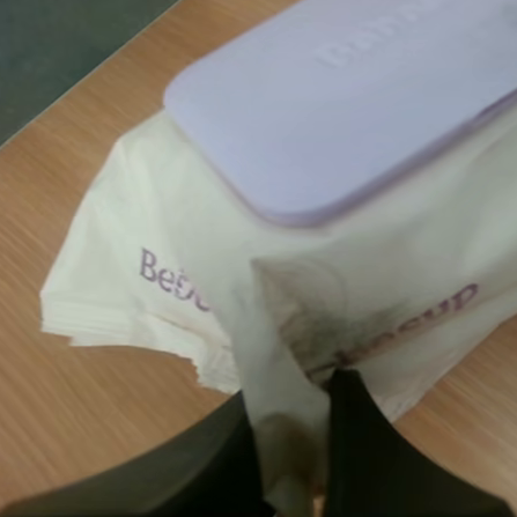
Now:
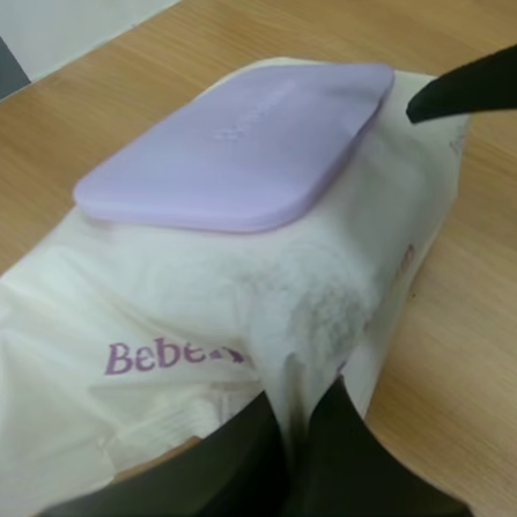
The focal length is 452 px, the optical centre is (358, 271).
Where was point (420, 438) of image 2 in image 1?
out of view
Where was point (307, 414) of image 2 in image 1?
on the gripper
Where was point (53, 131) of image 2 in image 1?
[225, 28]
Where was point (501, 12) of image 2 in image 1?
out of view
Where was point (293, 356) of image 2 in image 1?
moved
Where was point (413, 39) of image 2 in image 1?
out of view
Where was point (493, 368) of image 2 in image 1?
out of view
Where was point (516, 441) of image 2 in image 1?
out of view
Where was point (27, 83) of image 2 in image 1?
out of view
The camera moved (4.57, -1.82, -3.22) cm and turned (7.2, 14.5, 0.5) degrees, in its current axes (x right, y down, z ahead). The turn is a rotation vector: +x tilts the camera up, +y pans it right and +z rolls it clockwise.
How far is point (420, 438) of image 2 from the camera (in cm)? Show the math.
Match in image 1: out of view, so can't triangulate
Depth ≈ 19.4 cm
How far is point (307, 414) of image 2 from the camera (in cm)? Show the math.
Match in image 1: it moves with the camera, so can't triangulate
Depth ≈ 9.0 cm
